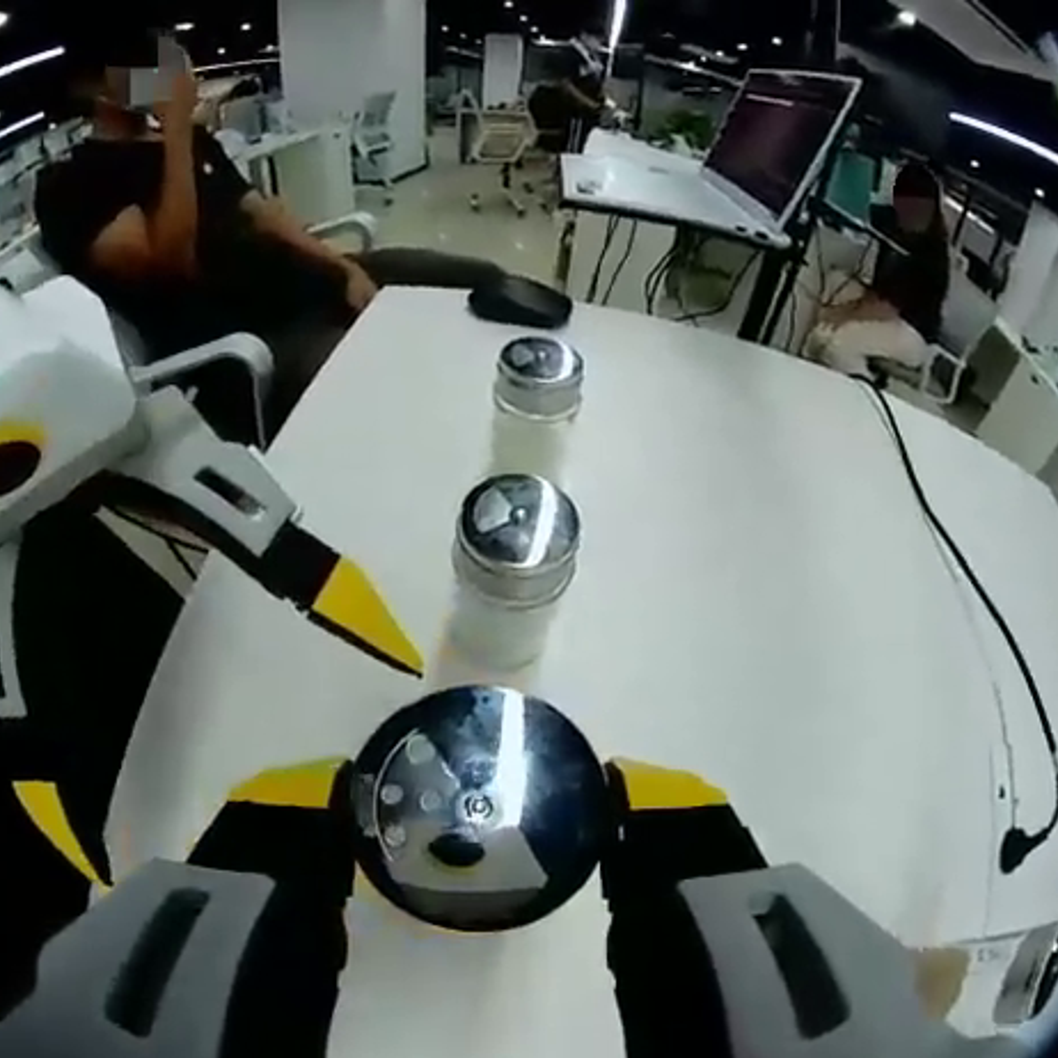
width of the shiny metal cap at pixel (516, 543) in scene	42 mm
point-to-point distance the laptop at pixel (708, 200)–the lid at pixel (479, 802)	671 mm
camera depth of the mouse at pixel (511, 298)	404 mm
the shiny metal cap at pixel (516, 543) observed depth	163 mm
